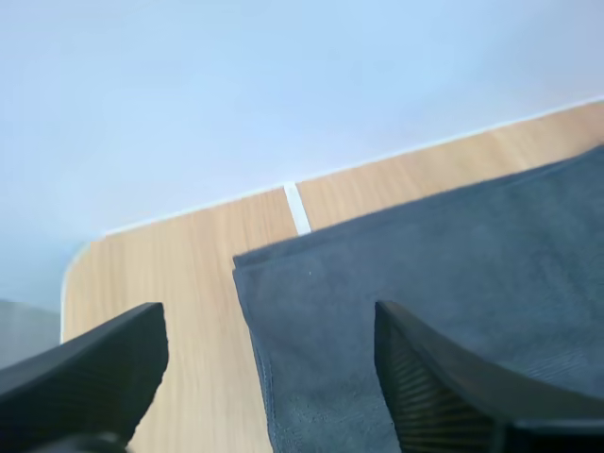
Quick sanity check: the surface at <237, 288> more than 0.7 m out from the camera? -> no
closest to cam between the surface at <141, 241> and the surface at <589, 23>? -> Of the surface at <141, 241> and the surface at <589, 23>, the shallower in depth is the surface at <589, 23>.
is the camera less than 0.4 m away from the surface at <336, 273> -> yes
